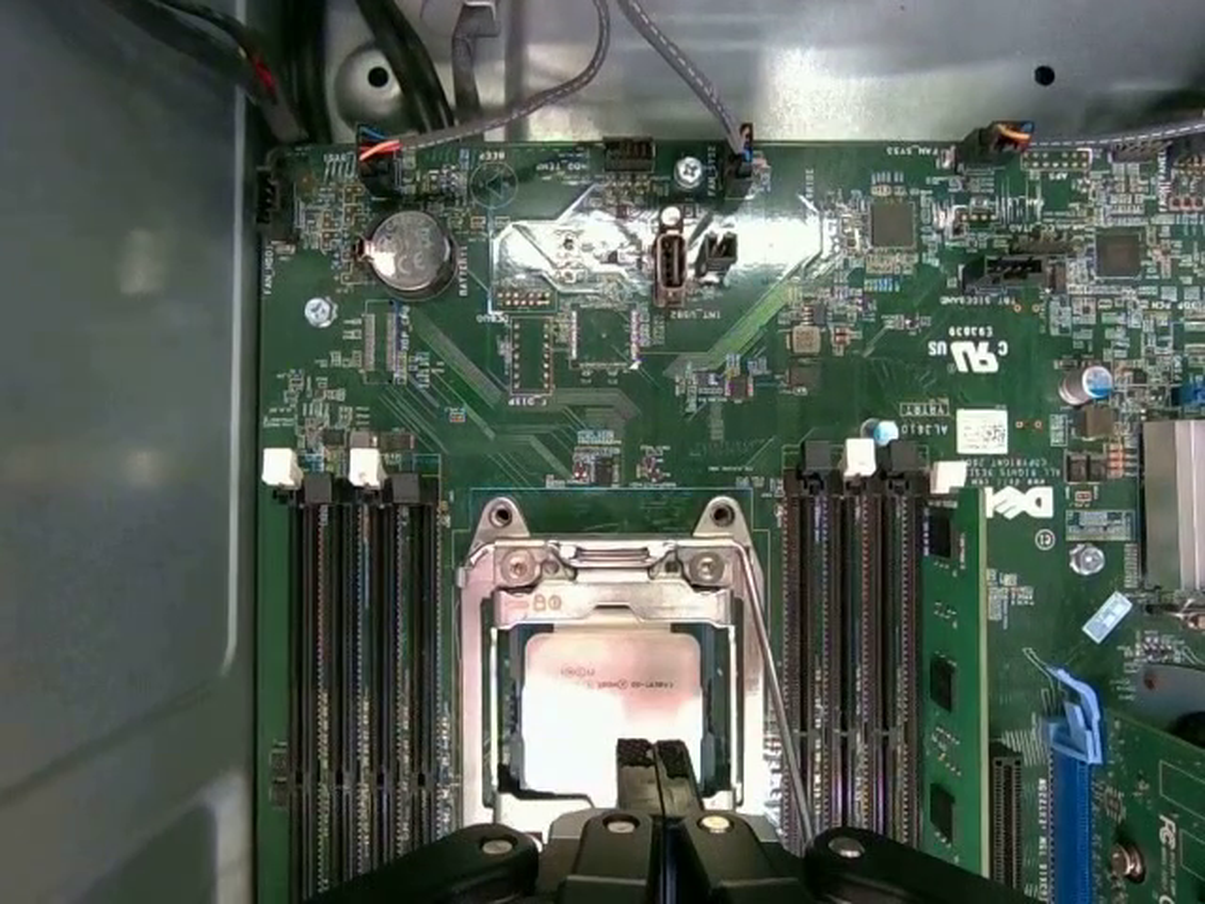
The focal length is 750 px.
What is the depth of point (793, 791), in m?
0.18
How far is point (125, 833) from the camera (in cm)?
14.2
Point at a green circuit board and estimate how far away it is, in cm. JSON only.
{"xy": [917, 290], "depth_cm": 18.9}
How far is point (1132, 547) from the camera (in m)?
0.19
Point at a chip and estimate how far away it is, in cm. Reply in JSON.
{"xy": [1119, 245], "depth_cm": 18.8}
